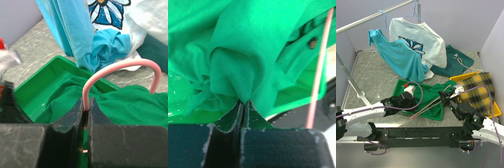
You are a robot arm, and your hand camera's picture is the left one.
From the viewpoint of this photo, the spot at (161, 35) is 318 mm away.
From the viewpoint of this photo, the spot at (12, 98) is 243 mm away.
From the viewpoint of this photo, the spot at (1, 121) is 242 mm away.
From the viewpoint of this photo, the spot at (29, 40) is 733 mm away.
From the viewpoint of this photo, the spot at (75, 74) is 475 mm away.
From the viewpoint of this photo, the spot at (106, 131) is 32 mm away.
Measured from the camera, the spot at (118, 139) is 31 mm away.
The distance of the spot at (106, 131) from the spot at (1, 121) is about 261 mm.
